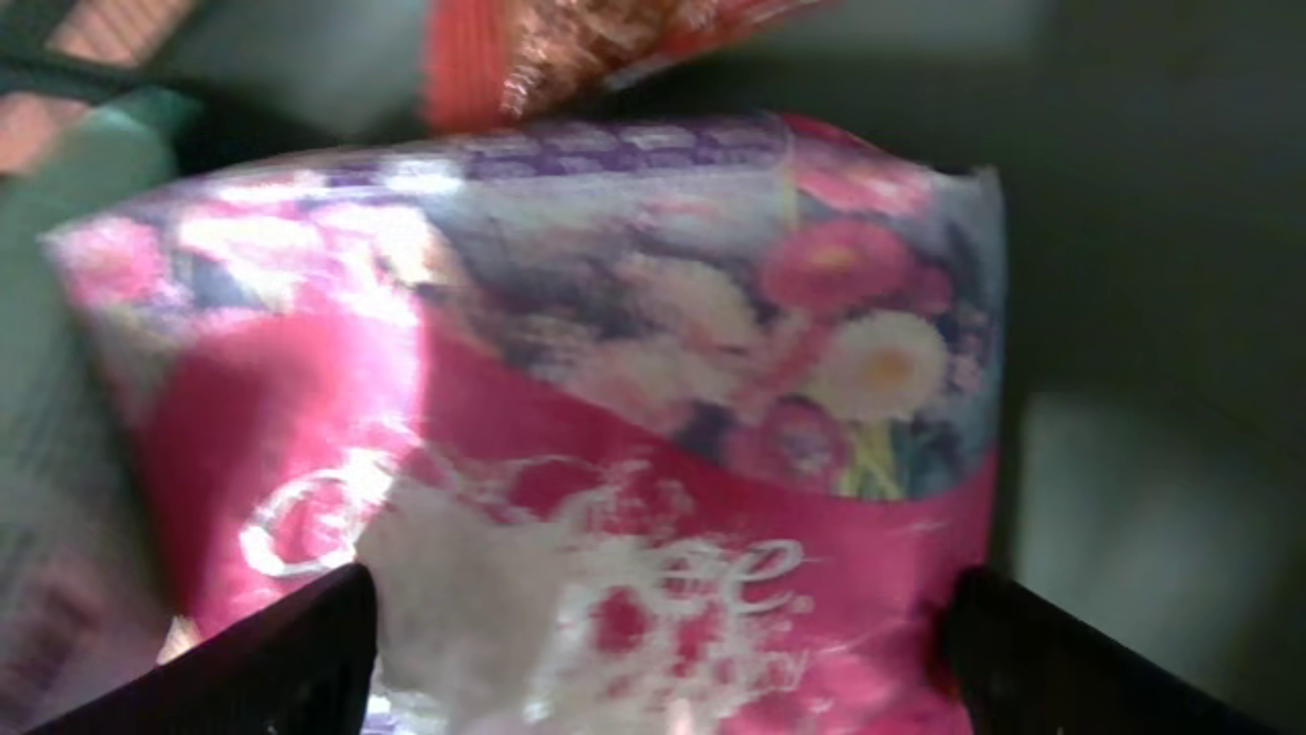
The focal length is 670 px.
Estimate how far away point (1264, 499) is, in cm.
12.0
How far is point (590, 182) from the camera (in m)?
0.082
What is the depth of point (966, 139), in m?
0.113
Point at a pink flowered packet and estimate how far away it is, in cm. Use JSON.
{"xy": [572, 409], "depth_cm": 8.8}
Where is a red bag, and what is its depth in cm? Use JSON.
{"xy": [592, 41], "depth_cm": 9.9}
